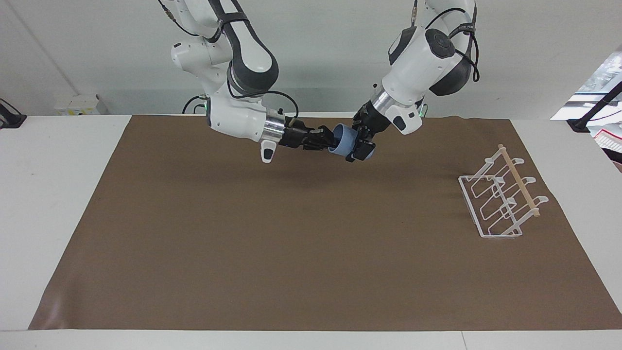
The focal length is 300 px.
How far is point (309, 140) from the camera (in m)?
0.765
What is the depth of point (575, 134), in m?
1.230
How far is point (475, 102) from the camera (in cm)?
203.8
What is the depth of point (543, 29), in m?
1.623
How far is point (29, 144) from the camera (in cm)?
112.2
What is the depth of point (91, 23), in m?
1.515
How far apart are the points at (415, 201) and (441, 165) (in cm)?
20.2
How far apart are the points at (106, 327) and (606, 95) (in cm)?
186.4
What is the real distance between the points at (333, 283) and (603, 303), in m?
0.761
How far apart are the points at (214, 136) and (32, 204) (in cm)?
61.9
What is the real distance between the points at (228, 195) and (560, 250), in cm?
107.0
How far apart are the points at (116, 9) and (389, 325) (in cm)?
181.0
